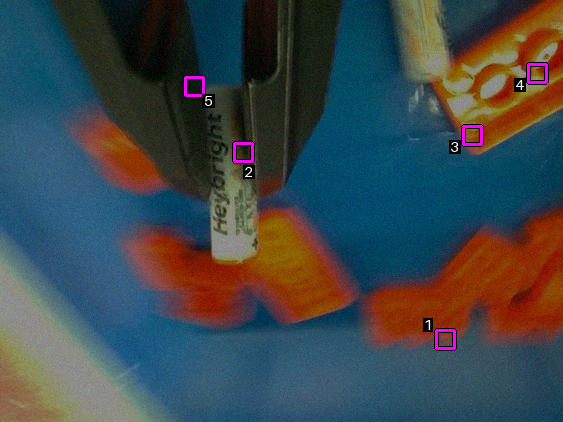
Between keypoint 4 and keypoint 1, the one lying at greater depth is keypoint 1.
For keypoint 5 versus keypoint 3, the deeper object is keypoint 3.
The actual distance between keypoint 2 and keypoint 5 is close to 0.021m.
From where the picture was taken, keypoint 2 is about 0.087m away.
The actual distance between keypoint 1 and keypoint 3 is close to 0.112m.
